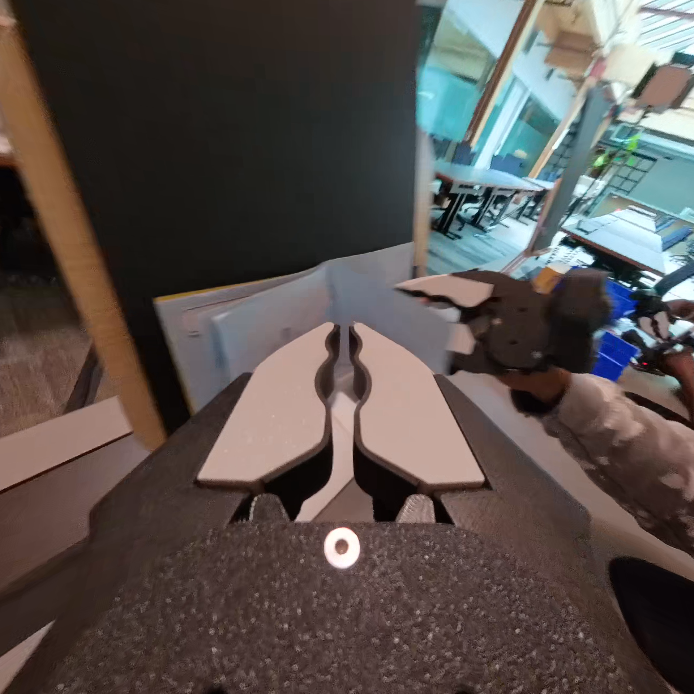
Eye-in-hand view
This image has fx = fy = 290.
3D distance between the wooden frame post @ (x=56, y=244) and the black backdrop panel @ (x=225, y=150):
9 cm
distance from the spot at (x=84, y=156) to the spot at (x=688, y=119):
756 cm
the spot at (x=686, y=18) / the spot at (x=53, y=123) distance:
746 cm
